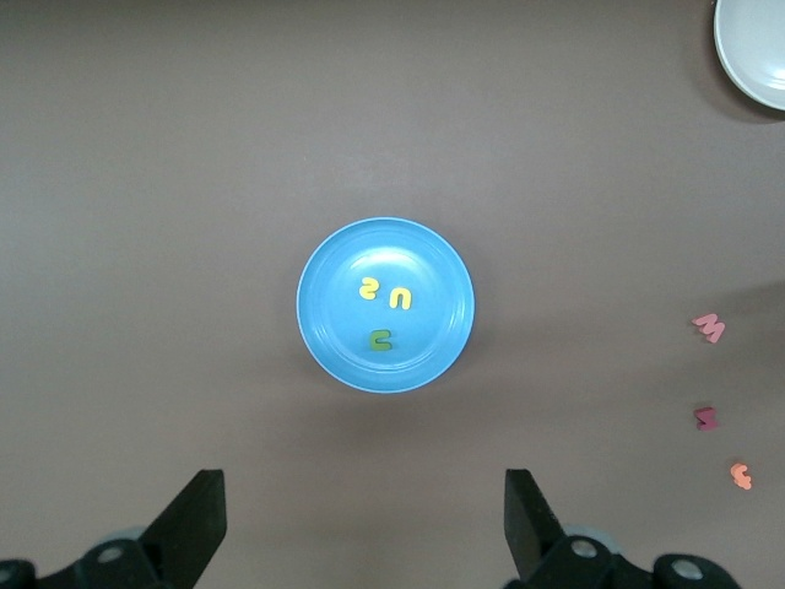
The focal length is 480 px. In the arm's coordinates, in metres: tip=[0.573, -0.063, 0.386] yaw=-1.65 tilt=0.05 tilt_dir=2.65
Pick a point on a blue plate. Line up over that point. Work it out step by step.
Blue plate: at (385, 295)
Spot straight below the gripper: (394, 308)
Offset right in the image ≈ -0.010 m
Offset up in the image ≈ 0.016 m
Image right, in the arm's axes = (cos(yaw), sin(yaw)) = (cos(-1.65), sin(-1.65)) = (-0.079, -0.997)
Image up, in the arm's axes = (-sin(yaw), cos(yaw)) = (0.997, -0.079)
Move = offset right × image right + offset up × image up = -0.010 × (-0.079, -0.997) + 0.016 × (0.997, -0.079) = (0.017, 0.009) m
Goal = tip + move = (0.573, -0.063) + (0.017, 0.009) = (0.590, -0.054) m
Length of the move = √(0.017² + 0.009²) = 0.019 m
Lined up to begin with (within 0.02 m)? 0.019 < 0.02, so yes
